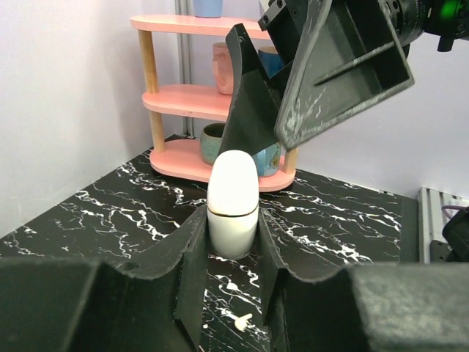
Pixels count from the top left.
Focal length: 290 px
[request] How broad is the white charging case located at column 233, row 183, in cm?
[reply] 2.2 cm
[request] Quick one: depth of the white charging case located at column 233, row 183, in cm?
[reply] 12.0 cm
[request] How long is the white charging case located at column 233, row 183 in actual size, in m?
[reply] 0.049 m
